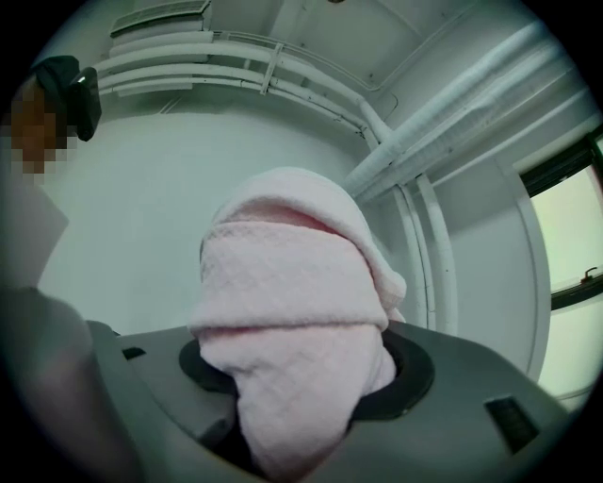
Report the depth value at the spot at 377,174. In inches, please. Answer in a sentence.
It's roughly 33.0 in from the lens.
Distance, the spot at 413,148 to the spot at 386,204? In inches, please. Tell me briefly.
Roughly 25.5 in in a straight line.
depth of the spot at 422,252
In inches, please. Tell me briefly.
About 30.4 in.
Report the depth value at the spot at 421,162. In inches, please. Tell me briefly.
About 26.5 in from the camera.
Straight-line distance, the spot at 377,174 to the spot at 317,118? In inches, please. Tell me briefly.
~47.3 in
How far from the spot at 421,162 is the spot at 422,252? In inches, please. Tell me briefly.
Roughly 22.6 in.
